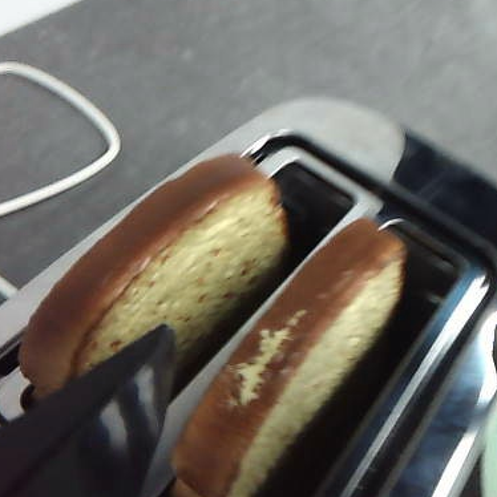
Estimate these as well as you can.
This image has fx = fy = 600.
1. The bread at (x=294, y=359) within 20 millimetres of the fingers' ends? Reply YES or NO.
NO
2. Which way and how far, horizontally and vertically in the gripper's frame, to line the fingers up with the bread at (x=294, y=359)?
left 12 millimetres, down 31 millimetres
